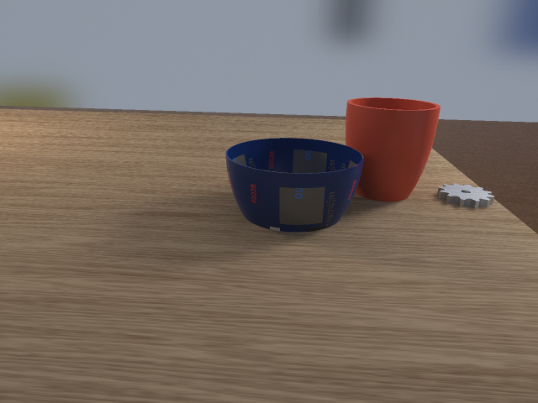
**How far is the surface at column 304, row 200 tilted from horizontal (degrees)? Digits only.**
79

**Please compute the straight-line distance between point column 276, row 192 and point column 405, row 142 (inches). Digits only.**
5.3

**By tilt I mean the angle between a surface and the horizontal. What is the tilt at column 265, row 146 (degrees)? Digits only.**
86

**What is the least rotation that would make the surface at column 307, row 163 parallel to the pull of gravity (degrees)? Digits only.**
13

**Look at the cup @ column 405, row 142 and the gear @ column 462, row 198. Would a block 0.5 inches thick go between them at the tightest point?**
yep

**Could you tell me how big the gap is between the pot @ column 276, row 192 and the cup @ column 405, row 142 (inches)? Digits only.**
0.4

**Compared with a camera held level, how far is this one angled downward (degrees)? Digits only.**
22

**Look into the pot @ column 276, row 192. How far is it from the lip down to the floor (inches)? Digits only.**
1.9

